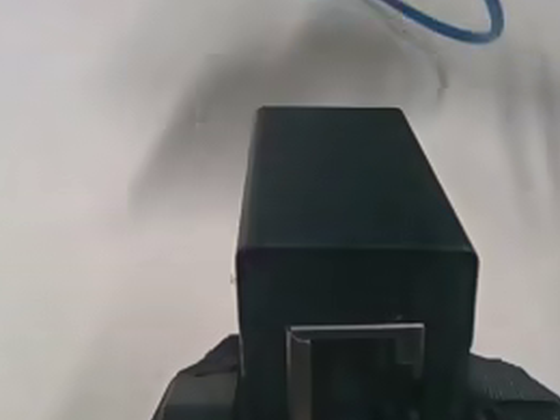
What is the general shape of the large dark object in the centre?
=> A rectangular block
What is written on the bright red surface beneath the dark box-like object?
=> The surface is not red but whitish-grey, and no writing is visible on it.
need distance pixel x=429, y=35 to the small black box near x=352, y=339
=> approx. 35.4cm
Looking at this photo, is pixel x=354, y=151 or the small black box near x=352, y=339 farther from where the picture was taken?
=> pixel x=354, y=151
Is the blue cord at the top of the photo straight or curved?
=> Curved
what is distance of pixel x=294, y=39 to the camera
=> approx. 36.1cm
